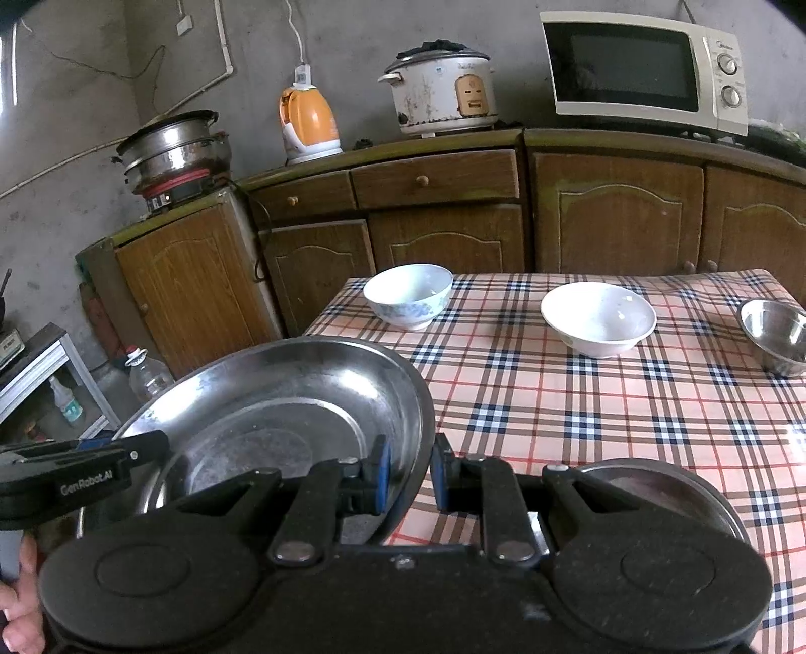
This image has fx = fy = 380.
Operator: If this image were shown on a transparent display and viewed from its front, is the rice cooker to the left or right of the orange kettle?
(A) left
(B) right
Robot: B
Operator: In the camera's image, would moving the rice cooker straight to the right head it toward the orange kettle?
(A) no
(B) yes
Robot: A
